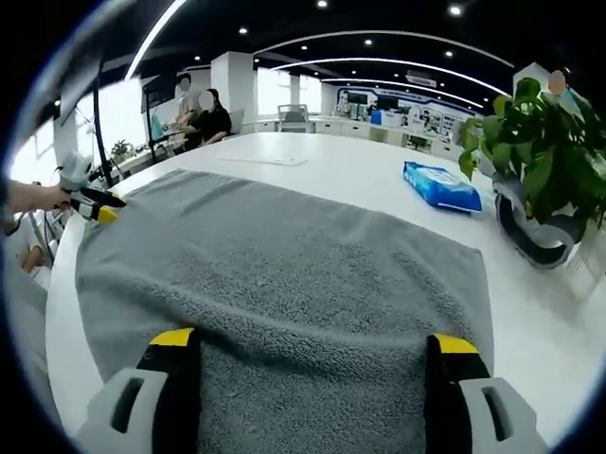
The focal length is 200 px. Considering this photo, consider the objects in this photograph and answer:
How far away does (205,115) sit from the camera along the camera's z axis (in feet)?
5.264

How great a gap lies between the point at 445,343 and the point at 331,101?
688.8 cm

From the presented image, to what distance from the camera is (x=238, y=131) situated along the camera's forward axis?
1.940 metres

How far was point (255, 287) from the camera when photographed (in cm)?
14.2

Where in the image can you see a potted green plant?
[530,142]

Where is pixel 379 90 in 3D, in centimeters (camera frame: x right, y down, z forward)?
(217.4, -482.2, 474.8)

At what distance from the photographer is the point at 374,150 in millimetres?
609

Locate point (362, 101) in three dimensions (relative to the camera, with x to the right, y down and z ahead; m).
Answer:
(1.439, -3.933, 4.482)

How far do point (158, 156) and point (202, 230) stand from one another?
213.3 cm

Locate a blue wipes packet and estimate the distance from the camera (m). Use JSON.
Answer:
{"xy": [440, 184], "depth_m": 0.260}

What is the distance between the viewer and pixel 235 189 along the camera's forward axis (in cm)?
30.3

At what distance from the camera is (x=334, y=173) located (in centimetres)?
37.1

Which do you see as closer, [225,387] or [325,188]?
[225,387]

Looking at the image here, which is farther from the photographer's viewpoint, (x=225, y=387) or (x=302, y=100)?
(x=302, y=100)

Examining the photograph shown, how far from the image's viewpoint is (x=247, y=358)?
0.296 ft

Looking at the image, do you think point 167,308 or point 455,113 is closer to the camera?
point 167,308

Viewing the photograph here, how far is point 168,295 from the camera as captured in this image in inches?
4.81

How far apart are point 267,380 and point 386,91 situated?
7.113 meters

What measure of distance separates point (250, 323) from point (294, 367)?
37 mm
